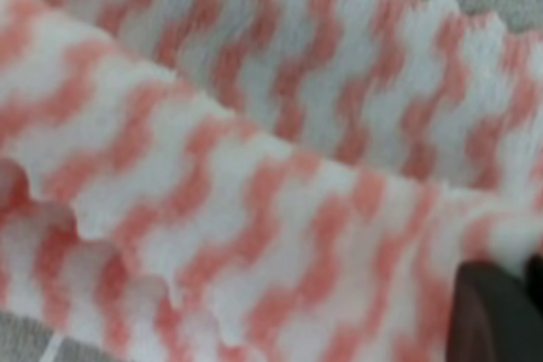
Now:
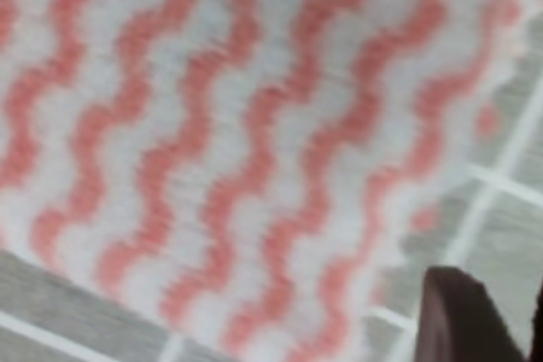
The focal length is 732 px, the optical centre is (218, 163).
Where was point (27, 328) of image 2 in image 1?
out of view
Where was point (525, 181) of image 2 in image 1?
out of view
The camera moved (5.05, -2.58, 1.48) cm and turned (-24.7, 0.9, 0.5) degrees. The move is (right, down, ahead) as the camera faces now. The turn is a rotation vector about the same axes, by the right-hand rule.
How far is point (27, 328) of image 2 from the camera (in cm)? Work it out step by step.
Match in image 1: out of view, so can't triangulate
Estimated depth ≈ 17.7 cm
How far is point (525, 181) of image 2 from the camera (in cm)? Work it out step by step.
Match in image 1: out of view, so can't triangulate
Estimated depth ≈ 16.4 cm
